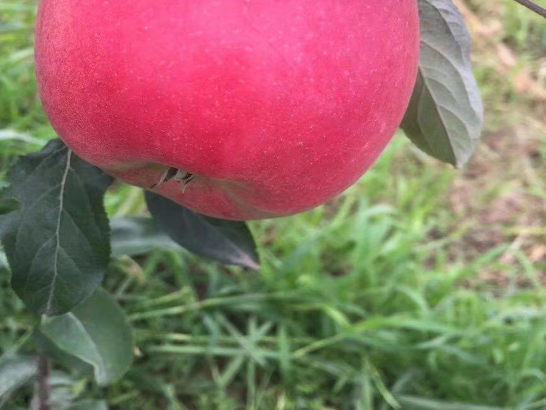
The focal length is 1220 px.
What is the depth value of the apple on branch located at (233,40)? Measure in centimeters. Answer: 25.5 cm
